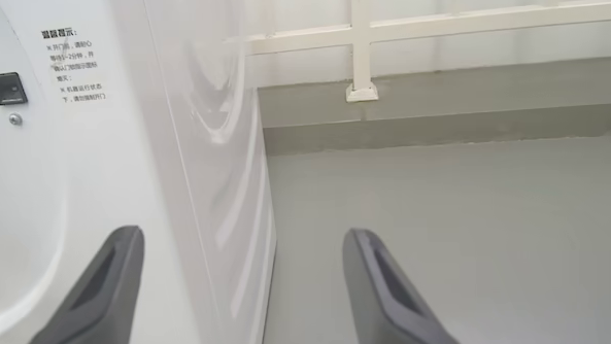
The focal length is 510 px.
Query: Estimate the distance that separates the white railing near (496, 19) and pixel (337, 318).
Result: 79.0 cm
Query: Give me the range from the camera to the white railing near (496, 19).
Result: 118.6 cm
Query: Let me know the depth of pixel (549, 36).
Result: 130.5 cm
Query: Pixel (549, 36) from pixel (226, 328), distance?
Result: 114.5 cm
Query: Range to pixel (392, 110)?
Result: 119.6 cm
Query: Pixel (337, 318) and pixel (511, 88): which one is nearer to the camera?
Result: pixel (337, 318)
